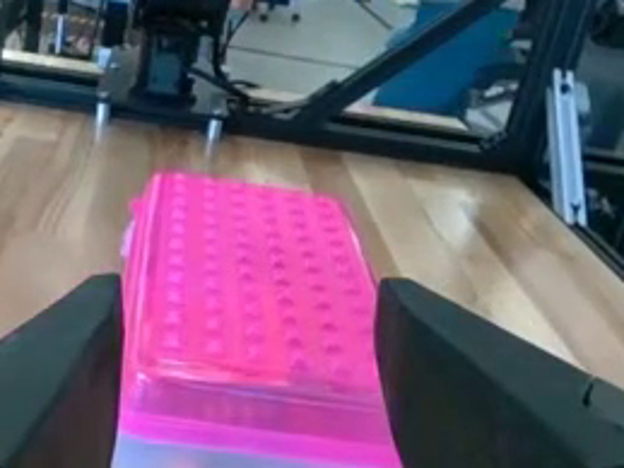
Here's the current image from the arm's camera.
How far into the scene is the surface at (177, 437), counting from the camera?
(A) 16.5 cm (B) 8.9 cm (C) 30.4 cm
(C) 30.4 cm
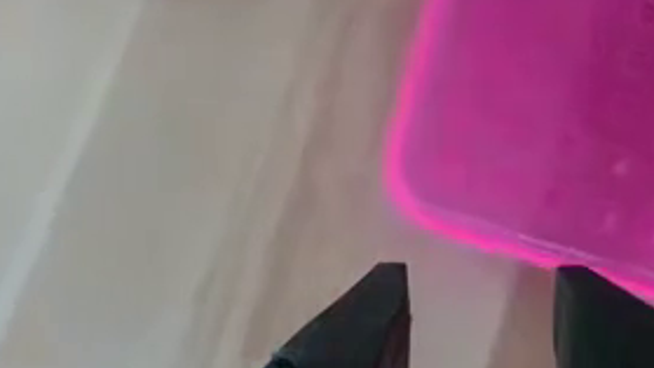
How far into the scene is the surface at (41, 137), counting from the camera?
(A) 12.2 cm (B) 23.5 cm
(B) 23.5 cm
